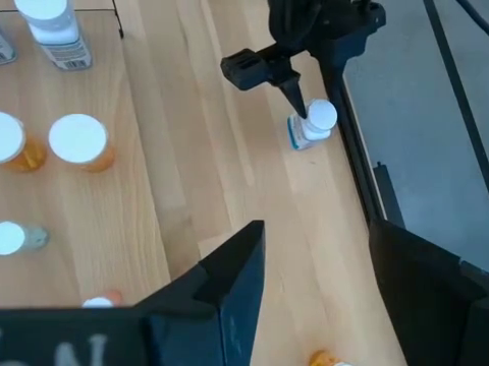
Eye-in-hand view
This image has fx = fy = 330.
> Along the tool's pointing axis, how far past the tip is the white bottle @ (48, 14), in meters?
About 0.218 m
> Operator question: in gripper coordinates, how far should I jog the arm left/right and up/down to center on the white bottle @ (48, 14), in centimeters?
21.5 cm left and 9.3 cm up
